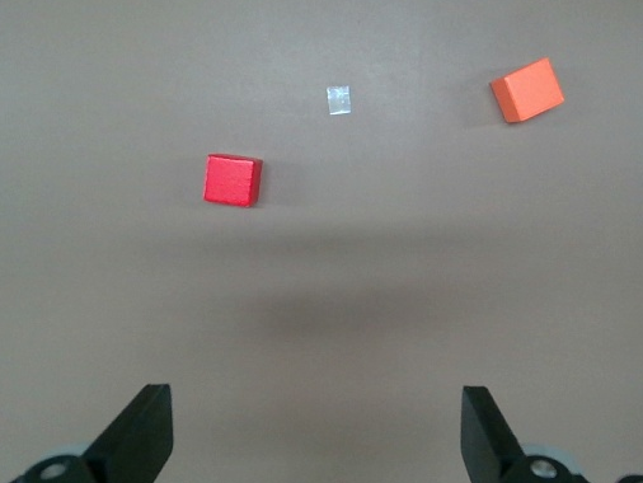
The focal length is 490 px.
**If the orange cube at column 527, row 92 stays put and the red block at column 234, row 177 is nudged so they touch, which way is the red block at column 234, row 177 nudged, left or right, as the camera sees it?
(A) right (B) left**
A

**Looking from the camera, where would a wedge on the orange cube at column 527, row 92 stop it from drifting sideways into the red block at column 234, row 177, right or left?
(A) left (B) right**
A

